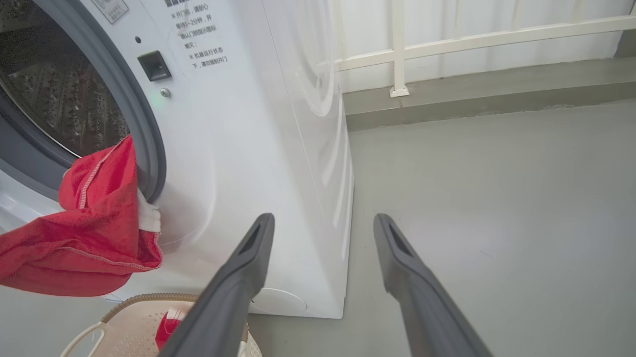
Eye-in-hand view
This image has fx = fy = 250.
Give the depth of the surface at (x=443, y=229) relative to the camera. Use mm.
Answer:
587
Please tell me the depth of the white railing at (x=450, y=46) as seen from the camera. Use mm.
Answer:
985
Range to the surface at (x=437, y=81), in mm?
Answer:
1158
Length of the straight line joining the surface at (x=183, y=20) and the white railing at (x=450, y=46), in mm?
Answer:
1075
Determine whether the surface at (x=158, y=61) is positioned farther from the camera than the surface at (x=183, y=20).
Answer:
yes
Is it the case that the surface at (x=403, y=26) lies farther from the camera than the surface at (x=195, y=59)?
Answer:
yes
